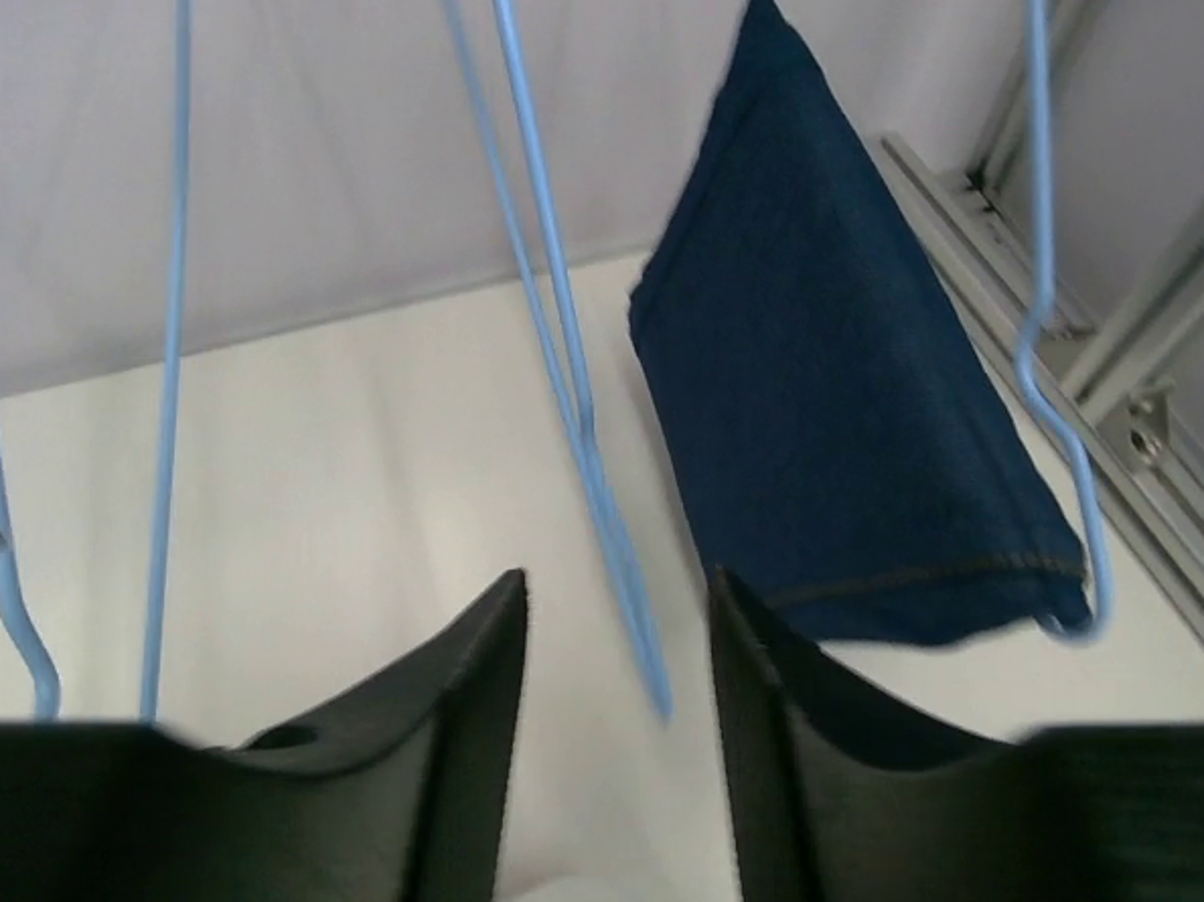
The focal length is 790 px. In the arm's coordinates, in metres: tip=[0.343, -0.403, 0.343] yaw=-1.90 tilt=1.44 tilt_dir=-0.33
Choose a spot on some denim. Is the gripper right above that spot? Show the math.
Denim: pixel (842, 406)
Where the gripper would land: (614, 847)
Offset right in the image ≈ 0.077 m
Offset up in the image ≈ 0.102 m
Image right, in the arm's axes = (cos(yaw), sin(yaw)) = (cos(-1.90), sin(-1.90)) = (-0.323, -0.946)
Image up, in the arm's axes = (-sin(yaw), cos(yaw)) = (0.946, -0.323)
Move = offset right · image right + offset up · image up = 0.077 · (-0.323, -0.946) + 0.102 · (0.946, -0.323) = (0.072, -0.106) m
New position = tip + move = (0.343, -0.403) + (0.072, -0.106) = (0.415, -0.509) m
Distance to move = √(0.072² + (-0.106)²) = 0.128 m
Lined up (within 0.02 m)? 0.128 ≥ 0.02, so no
